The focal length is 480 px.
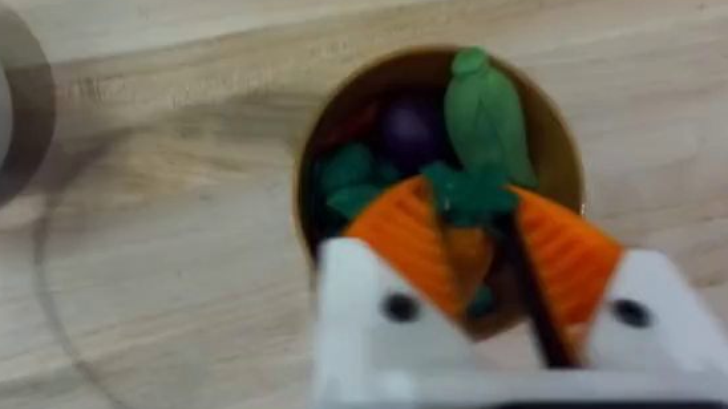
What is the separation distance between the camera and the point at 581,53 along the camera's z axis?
13.99 inches

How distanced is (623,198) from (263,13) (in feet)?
0.924

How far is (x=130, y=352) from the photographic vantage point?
0.971 feet

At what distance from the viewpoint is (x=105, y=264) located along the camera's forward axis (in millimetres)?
299

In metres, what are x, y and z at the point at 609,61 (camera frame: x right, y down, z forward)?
(0.177, -0.103, 0.358)

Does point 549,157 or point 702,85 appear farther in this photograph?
point 702,85

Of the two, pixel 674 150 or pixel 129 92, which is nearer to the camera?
pixel 129 92

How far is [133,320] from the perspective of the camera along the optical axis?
11.73 inches

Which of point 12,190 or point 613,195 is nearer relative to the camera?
point 12,190

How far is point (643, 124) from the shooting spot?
1.170ft

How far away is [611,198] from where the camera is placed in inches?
13.69

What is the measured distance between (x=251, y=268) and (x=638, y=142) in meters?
0.286

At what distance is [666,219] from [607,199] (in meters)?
0.045

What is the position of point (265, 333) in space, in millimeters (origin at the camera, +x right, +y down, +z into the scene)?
(-64, 83, 308)

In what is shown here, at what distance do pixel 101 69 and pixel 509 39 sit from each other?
27.9cm

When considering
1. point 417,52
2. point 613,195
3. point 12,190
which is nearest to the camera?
point 417,52

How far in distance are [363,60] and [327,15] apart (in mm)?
40

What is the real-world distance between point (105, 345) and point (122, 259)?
0.177 ft

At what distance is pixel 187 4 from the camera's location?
0.321 meters

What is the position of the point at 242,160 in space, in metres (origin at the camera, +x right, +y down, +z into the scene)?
(-0.080, -0.029, 0.316)

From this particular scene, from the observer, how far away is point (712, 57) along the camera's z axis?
36.9cm

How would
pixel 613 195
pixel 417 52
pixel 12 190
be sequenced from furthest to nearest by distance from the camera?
1. pixel 613 195
2. pixel 12 190
3. pixel 417 52

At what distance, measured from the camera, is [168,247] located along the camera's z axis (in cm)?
30.5
